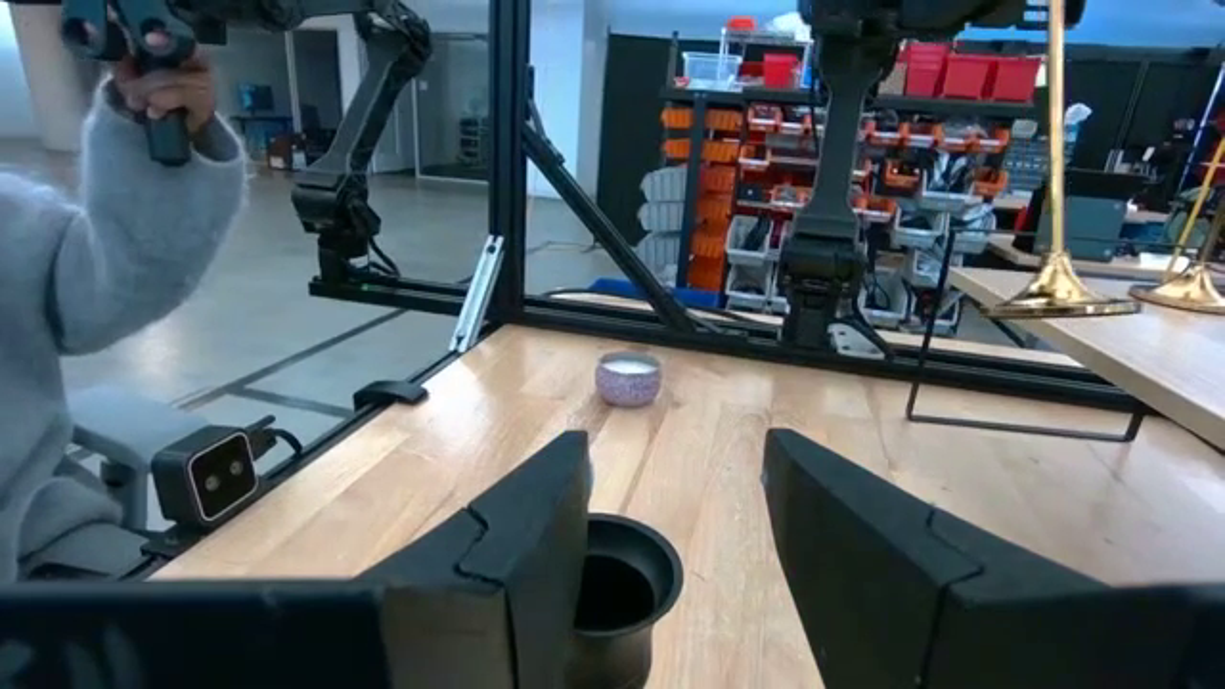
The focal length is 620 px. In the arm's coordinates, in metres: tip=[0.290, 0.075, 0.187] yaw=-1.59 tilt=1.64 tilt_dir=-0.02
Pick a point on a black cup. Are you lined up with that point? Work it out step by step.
Black cup: at (623, 571)
Spot straight below the gripper: (664, 567)
Error right in the picture ≈ -0.007 m
Error up in the picture ≈ 0.005 m
Picture right, in the arm's axes = (cos(yaw), sin(yaw)) = (cos(-1.59), sin(-1.59)) = (-0.019, -1.000)
Picture up, in the arm's axes = (-sin(yaw), cos(yaw)) = (1.000, -0.019)
Move = error right * picture right + error up * picture up = -0.007 * (-0.019, -1.000) + 0.005 * (1.000, -0.019) = (0.005, 0.007) m
New position = tip + move = (0.290, 0.075) + (0.005, 0.007) = (0.295, 0.082) m
Length of the move = sqrt(0.005^2 + 0.007^2) = 0.009 m
Lined up (within 0.02 m)? 0.009 < 0.02, so yes
